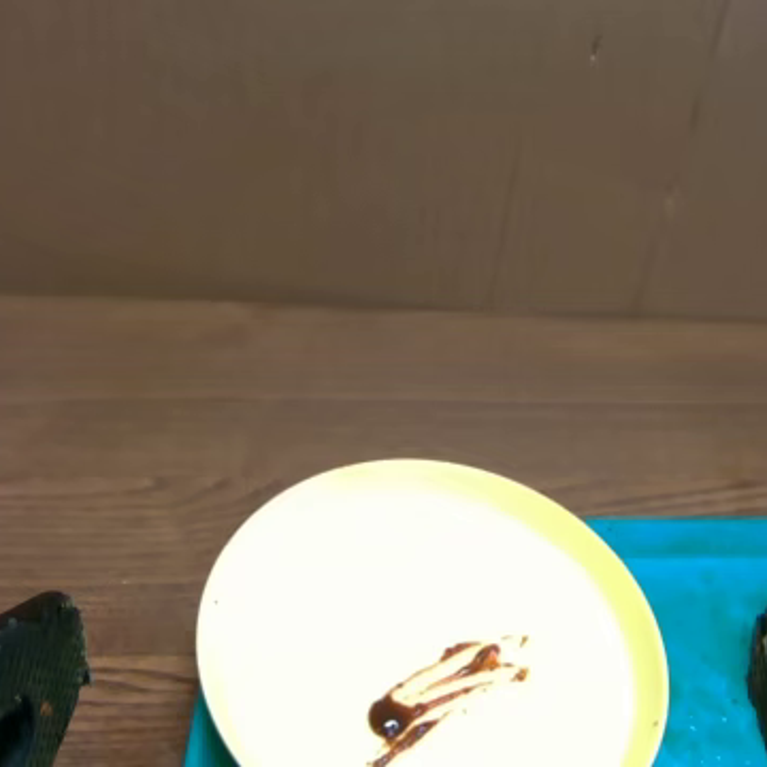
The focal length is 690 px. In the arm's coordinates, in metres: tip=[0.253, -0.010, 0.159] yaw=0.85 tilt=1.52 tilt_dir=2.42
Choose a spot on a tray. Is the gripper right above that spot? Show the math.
Tray: pixel (710, 565)
Going straight down, the gripper lands: below the picture
Gap right in the picture ~ 0.171 m
Gap up in the picture ~ 0.204 m
Picture right, in the arm's axes = (cos(yaw), sin(yaw)) = (cos(0.85), sin(0.85)) = (0.660, 0.751)
Picture up, in the arm's axes = (-sin(yaw), cos(yaw)) = (-0.751, 0.660)
Move = gap right * picture right + gap up * picture up = 0.171 * (0.660, 0.751) + 0.204 * (-0.751, 0.660) = (-0.040, 0.263) m
Target = tip + move = (0.253, -0.010) + (-0.040, 0.263) = (0.213, 0.253) m
Distance to move = sqrt((-0.040)**2 + 0.263**2) = 0.266 m
Lined up (within 0.02 m)? 0.266 >= 0.02, so no
